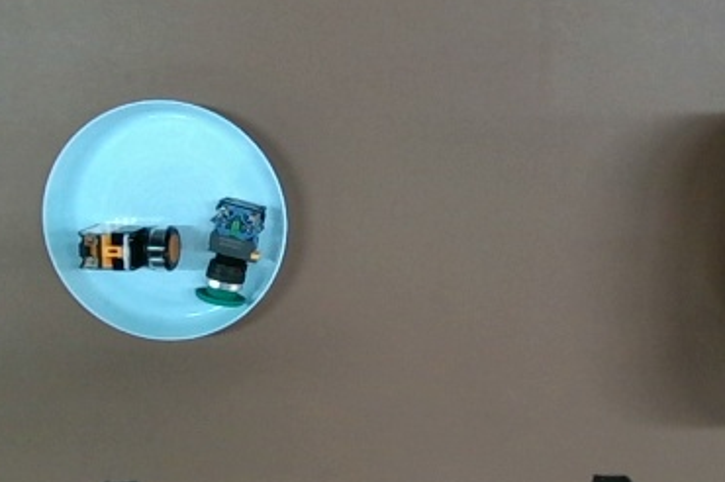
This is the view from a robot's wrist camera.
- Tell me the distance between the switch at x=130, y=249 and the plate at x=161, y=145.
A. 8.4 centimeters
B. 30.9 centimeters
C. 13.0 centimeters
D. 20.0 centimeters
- A
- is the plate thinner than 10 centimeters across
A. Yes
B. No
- B
